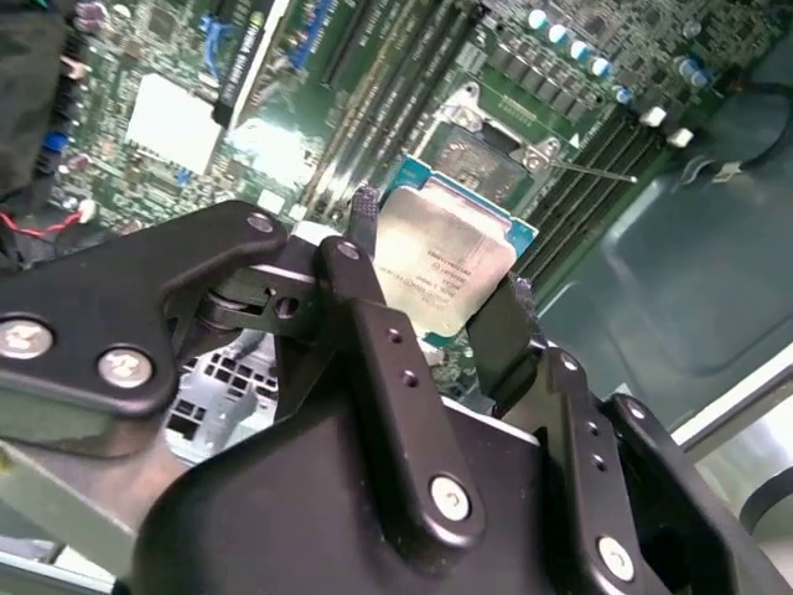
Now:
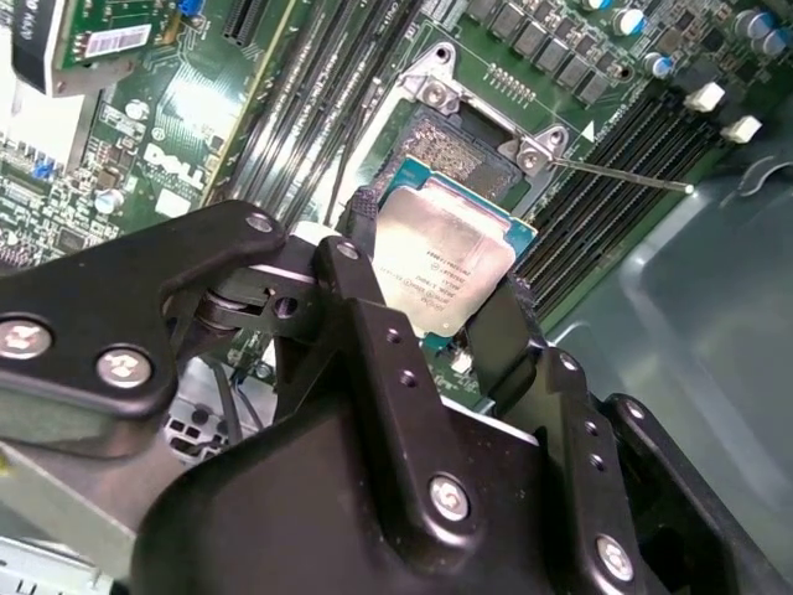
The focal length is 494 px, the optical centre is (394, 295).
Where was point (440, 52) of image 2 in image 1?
[468, 89]
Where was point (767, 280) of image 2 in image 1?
[696, 240]
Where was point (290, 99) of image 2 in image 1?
[363, 124]
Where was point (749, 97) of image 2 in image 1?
[685, 115]
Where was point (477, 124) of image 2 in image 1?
[495, 138]
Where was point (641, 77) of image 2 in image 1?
[610, 102]
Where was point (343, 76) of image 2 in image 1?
[401, 107]
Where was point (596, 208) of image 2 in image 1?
[582, 196]
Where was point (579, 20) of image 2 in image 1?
[565, 65]
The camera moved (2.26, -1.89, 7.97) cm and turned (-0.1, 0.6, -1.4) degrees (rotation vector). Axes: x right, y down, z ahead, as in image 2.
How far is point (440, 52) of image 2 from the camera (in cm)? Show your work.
Match in image 1: (468, 89)
Lens distortion: small
Without the rotation = (468, 89) rotated by (0.1, -0.6, 1.4) degrees = (468, 90)
Parallax in y = 90 - 52 = 38 px
Pixels from centre = 90 - 295 = -205 px
Depth = (focal length * move down - pixels from centre * move ahead) / parallax = (494 * (-1.89) - (-205) * 7.97) / 38 = (-933.66 - (-1633.85)) / 38 = 700.19 / 38 = 18.4 cm
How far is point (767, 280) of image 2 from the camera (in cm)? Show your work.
Match in image 1: (696, 240)
Lens distortion: small
Without the rotation = (696, 240) rotated by (0.1, -0.6, 1.4) degrees = (690, 247)
Parallax in x = 690 - 767 = -77 px
Pixels from centre = 690 - 394 = 296 px
Depth = (focal length * move right - pixels from centre * move ahead) / parallax = (494 * 2.26 - 296 * 7.97) / (-77) = (1116.44 - 2359.12) / (-77) = -1242.68 / (-77) = 16.1 cm
